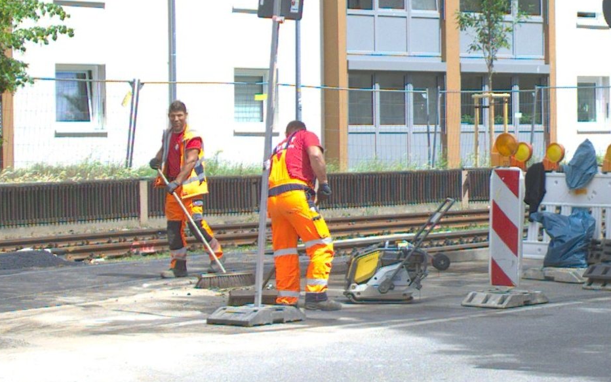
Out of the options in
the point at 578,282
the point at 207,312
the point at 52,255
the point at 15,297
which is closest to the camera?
the point at 207,312

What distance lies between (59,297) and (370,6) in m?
30.4

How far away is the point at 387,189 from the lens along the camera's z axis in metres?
36.9

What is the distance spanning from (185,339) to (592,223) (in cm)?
759

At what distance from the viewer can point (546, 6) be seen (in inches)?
1790

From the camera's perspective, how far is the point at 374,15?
49353mm

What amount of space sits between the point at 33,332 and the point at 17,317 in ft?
3.63

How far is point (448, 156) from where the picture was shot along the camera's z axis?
1629 inches

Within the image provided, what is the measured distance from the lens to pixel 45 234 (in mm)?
30606

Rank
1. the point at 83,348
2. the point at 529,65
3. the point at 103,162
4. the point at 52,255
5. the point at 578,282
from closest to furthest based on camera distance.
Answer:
the point at 83,348 → the point at 578,282 → the point at 52,255 → the point at 103,162 → the point at 529,65

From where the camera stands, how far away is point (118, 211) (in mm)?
31966

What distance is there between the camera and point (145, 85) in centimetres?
4547

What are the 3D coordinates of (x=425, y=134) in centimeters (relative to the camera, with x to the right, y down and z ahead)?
(270, -126, 5055)

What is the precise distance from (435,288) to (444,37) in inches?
1254

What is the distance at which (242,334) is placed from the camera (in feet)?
53.8

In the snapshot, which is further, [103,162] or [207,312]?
[103,162]

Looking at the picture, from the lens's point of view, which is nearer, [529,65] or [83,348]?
[83,348]

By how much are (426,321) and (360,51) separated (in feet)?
104

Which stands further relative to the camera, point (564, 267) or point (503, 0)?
point (503, 0)

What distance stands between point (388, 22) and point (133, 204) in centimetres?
1838

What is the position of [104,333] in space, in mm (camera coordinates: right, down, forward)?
(-1436, 1015, 16120)

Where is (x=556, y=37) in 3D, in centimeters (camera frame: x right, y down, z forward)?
(601, -366, 5360)

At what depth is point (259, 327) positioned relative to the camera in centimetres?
1698
